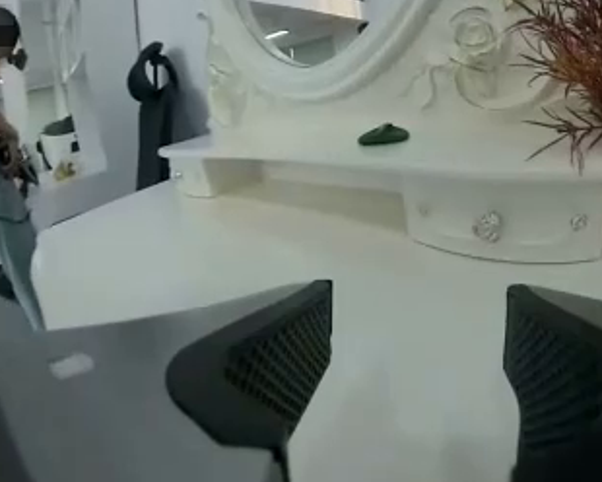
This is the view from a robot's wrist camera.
<question>Give a pixel on a dressing table, and its distance along the optical axis in centimeters. Format: JSON</question>
<answer>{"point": [193, 255], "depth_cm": 38}</answer>
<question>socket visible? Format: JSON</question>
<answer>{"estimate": false}</answer>
